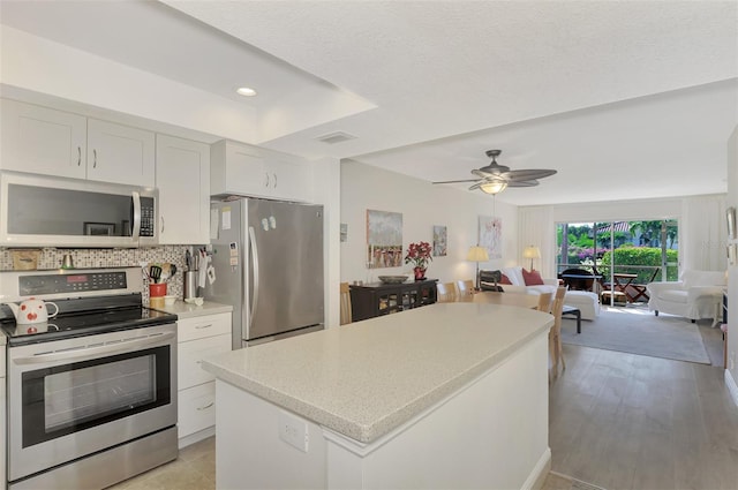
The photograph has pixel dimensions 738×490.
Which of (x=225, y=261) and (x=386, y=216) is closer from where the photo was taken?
(x=225, y=261)

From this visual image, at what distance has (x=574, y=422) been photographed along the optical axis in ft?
9.79

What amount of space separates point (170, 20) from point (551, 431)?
11.4ft

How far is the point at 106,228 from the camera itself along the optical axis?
2.52 m

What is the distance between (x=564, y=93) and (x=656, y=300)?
680 cm

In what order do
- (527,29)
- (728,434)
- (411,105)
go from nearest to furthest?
(527,29) → (411,105) → (728,434)

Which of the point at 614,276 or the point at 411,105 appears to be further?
the point at 614,276

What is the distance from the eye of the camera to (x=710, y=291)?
6.41 metres

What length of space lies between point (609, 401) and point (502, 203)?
5636 millimetres

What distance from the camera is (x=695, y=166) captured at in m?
4.80

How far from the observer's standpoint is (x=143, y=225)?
8.70 feet

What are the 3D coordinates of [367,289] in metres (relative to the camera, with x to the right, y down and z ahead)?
(-0.02, 0.47, 4.09)

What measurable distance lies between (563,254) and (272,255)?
8185 mm

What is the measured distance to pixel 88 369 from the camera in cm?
214

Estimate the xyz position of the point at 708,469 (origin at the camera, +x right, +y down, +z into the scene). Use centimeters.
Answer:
(207, 137, 238)

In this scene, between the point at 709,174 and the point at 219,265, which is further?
the point at 709,174

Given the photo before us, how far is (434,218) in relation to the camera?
597 cm

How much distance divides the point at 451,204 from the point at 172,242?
4594mm

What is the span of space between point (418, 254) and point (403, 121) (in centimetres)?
282

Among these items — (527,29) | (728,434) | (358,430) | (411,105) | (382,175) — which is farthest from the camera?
(382,175)

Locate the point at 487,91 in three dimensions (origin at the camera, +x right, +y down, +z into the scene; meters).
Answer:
(0.63, -0.82, 2.08)

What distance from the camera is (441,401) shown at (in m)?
1.28

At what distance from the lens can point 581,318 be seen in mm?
6828
